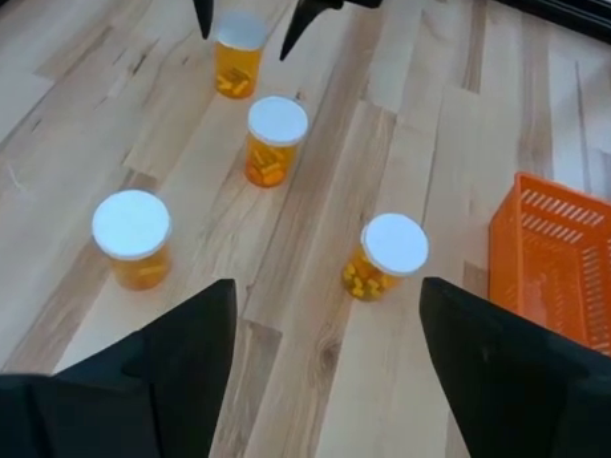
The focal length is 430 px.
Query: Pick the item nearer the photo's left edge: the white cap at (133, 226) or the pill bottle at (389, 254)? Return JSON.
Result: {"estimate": "the white cap"}
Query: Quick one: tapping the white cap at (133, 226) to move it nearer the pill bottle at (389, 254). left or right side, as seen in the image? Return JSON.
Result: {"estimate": "left"}
